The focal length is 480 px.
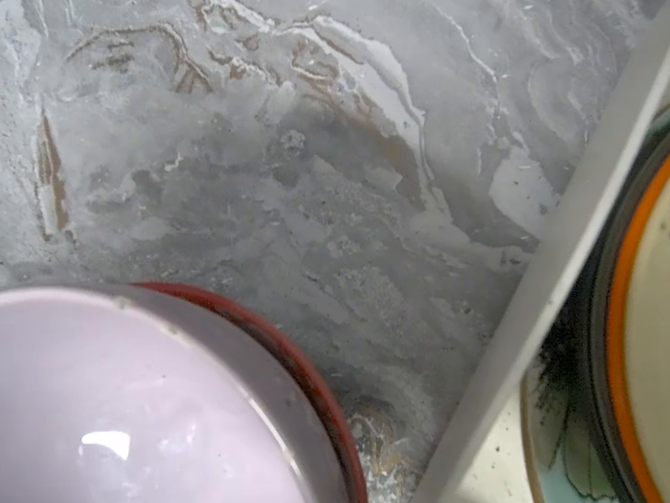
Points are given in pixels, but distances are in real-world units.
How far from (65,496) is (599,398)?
0.472ft

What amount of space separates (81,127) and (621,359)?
0.209 metres

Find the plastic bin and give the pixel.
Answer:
[604,168]

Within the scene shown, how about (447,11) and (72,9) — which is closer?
(447,11)

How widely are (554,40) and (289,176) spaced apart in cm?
10.8

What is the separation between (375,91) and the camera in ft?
0.626

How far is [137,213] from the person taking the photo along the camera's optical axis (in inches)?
7.71

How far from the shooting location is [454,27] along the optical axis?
0.191 meters

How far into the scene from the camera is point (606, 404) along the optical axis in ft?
0.398

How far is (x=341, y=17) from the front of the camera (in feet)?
0.650

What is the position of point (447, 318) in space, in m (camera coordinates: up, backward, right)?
(-0.023, -0.172, 0.040)

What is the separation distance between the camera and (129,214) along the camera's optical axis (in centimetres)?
19.6

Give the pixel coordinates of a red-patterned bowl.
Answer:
[353, 463]

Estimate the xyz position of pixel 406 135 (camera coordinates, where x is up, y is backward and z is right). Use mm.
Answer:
(39, -186, 27)

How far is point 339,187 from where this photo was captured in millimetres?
186

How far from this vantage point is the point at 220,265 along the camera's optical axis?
18.7cm

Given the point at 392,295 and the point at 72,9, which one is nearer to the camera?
the point at 392,295

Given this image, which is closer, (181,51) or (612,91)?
(612,91)

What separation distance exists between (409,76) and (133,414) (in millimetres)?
146
